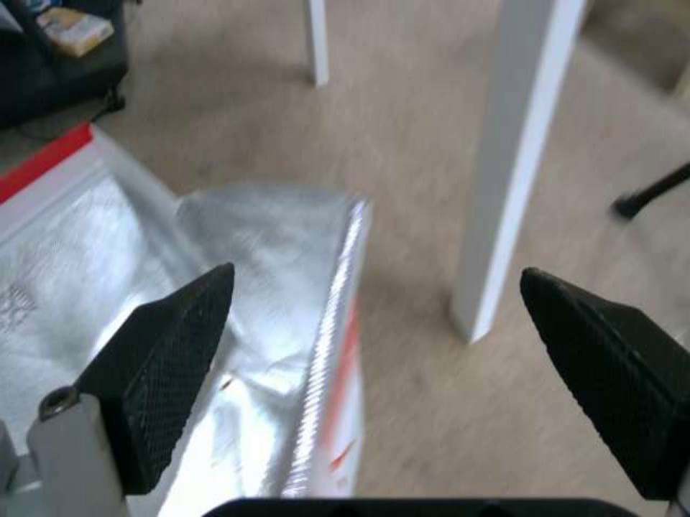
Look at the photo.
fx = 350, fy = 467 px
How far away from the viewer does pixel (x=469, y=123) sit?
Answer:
about 75.1 cm
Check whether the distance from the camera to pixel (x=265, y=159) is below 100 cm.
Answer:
yes
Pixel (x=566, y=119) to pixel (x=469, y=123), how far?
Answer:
about 20.7 cm
